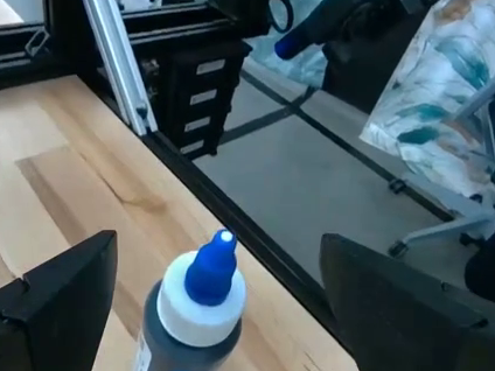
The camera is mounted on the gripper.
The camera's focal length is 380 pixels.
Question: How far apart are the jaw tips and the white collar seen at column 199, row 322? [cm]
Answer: 2.3 centimetres

